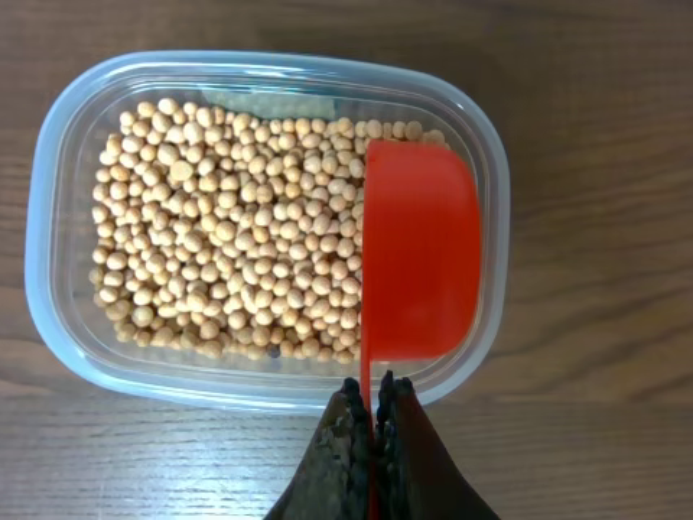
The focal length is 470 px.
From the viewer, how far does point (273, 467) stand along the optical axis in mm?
228

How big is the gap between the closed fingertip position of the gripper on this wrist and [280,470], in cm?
15.3

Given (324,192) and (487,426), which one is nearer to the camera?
(324,192)

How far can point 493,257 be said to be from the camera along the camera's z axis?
163 millimetres

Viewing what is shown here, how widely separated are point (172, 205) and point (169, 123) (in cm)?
3.0

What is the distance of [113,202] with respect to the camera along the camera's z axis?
0.173 m

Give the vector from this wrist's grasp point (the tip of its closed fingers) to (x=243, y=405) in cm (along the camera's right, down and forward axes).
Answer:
(-3.6, 1.3, 6.0)

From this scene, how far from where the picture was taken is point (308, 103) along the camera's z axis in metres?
0.172

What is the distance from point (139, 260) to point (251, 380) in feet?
0.206

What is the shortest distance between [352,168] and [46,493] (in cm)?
21.3

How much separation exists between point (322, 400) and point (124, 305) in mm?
80

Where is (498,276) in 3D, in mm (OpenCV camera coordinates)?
(54, 6, 163)

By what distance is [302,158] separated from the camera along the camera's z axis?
0.596ft

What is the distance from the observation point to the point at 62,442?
0.228m

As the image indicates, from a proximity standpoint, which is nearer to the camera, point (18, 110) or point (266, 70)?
point (266, 70)

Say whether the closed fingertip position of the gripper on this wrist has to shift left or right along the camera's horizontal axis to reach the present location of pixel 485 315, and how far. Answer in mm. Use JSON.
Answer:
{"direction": "right", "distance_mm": 46}

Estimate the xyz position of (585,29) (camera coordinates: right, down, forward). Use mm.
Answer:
(122, -117, 232)

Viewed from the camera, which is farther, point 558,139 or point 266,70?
point 558,139

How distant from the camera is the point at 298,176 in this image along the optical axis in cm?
18.0

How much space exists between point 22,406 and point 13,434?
14 millimetres

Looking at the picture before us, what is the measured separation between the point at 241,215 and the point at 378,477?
0.127 meters

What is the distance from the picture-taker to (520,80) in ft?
0.760

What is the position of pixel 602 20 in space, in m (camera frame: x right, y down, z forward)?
(0.131, -0.122, 0.232)

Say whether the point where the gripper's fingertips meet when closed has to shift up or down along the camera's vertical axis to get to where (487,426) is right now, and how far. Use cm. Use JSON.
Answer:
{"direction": "down", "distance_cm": 4.8}

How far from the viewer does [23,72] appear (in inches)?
9.02
